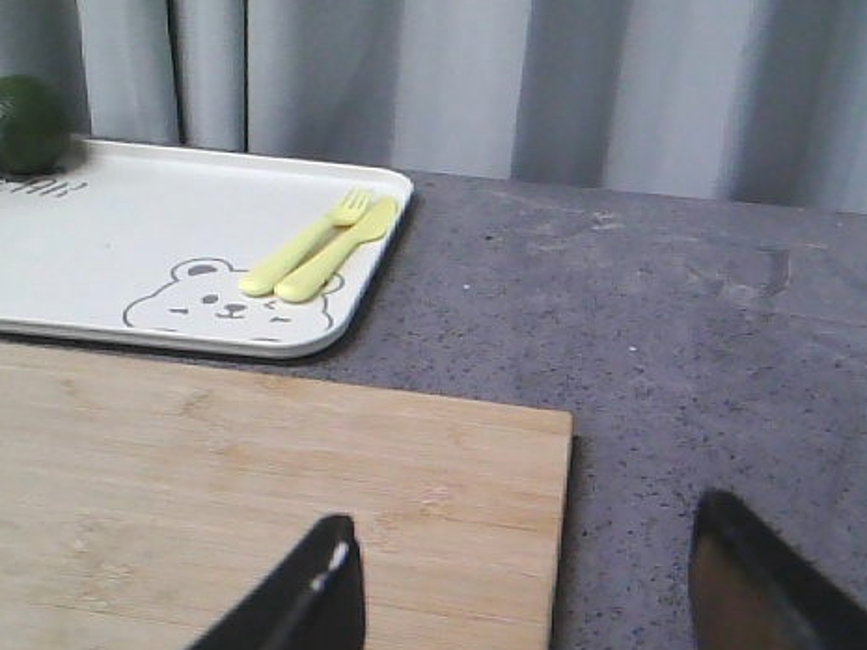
How far do the arm's fingertips sit from the wooden board seen at (x=114, y=496), in cm? roughly 30.0 centimetres
